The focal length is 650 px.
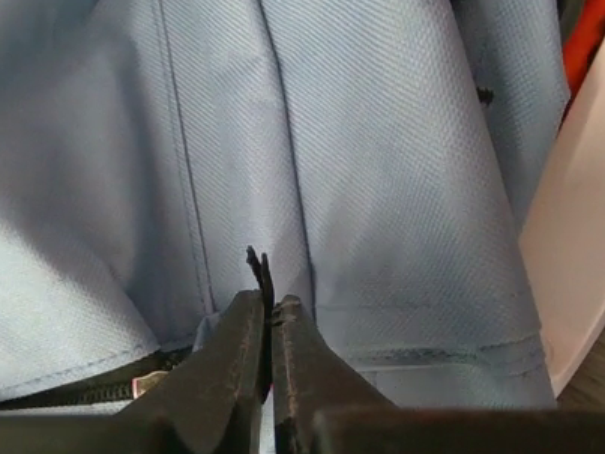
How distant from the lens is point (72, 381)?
0.156 metres

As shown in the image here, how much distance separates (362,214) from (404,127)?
2.1 centimetres

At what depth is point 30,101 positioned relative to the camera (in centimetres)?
15.5

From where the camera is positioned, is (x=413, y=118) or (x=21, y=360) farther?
(x=21, y=360)

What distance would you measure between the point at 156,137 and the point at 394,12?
68 millimetres

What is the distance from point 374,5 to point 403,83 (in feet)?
0.057

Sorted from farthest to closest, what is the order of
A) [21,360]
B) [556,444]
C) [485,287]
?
[21,360]
[485,287]
[556,444]

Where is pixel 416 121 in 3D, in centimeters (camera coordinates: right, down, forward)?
(2.3, -2.2, 13.4)

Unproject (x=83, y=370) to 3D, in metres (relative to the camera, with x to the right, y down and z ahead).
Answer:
(-0.053, 0.034, 0.153)

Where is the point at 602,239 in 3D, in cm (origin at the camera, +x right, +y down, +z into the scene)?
(7.8, 0.3, 17.0)

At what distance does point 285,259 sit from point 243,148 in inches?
1.11

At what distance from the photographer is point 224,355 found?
0.332 feet

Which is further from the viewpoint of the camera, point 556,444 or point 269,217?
point 269,217

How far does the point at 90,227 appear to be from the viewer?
154 mm

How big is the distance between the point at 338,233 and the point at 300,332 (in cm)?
3.8

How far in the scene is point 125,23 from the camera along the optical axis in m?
0.167

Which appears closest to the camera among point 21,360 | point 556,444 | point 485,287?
point 556,444

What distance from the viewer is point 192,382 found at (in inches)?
3.54

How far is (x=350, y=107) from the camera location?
14.2cm

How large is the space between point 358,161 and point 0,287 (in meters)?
0.087

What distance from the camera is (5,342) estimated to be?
0.153 metres

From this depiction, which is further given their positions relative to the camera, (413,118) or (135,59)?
(135,59)

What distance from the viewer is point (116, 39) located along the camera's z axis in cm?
16.7
